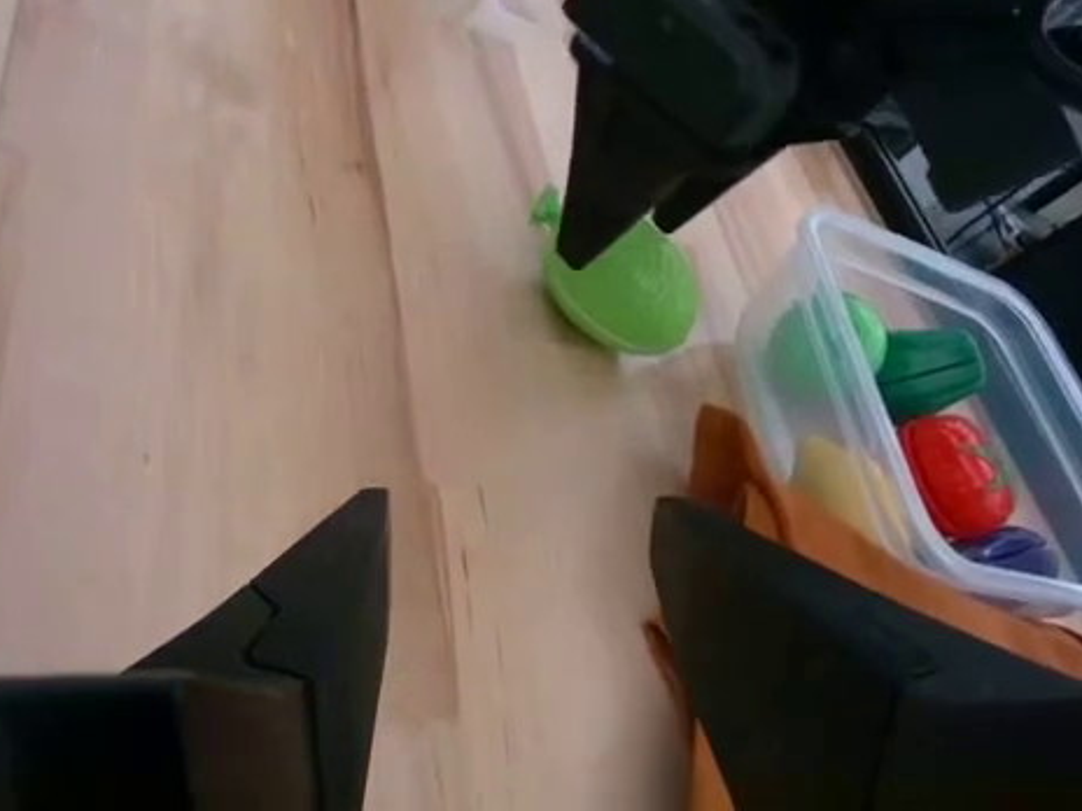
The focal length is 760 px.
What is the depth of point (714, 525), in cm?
9.4
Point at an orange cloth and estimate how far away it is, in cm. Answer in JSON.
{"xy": [733, 483], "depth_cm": 27.9}
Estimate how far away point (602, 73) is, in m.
0.19
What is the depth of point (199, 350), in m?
0.24
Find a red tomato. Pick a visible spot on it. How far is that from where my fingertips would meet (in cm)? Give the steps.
Where the fingertips would meet: pixel (518, 528), depth ≈ 10.9 cm
Red tomato: pixel (954, 471), depth ≈ 31.9 cm
Ahead = object depth − fingertip depth = 31.9 − 10.9 = 21.0 cm
Right of the fingertips ≈ 20.6 cm
Down from the fingertips ≈ 1.2 cm
Straight-line distance = √(ahead² + right² + down²) = √(21.0² + 20.6² + 1.2²) = 29.4 cm
